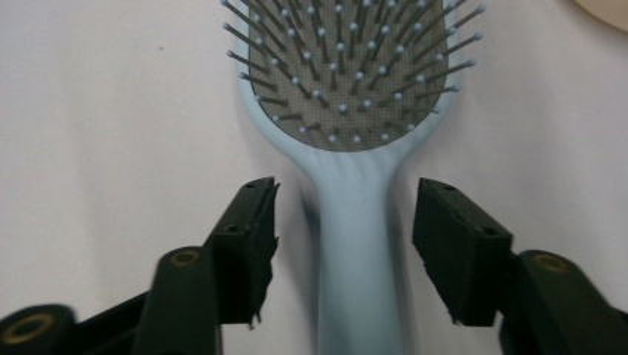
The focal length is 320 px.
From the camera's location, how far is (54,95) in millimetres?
126

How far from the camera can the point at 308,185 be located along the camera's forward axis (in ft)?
0.381

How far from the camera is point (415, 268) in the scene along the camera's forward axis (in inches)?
4.37

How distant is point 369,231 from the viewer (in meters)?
0.092

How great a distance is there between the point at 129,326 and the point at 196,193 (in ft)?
0.211

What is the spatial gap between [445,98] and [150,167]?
0.105 metres

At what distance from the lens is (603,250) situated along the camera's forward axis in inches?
4.23

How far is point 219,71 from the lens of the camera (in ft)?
0.401

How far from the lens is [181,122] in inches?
4.79

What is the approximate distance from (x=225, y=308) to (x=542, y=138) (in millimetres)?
116

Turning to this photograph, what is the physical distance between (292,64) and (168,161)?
2.52 inches

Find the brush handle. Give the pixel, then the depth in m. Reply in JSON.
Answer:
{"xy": [356, 244], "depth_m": 0.090}

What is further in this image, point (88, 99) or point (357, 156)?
point (88, 99)

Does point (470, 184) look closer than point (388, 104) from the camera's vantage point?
No

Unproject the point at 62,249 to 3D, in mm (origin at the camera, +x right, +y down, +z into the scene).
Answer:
(-94, 27, 120)

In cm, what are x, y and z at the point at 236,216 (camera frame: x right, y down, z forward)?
(-1.8, 0.9, 7.3)

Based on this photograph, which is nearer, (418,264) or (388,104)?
(388,104)

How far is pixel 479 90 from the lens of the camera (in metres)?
0.115
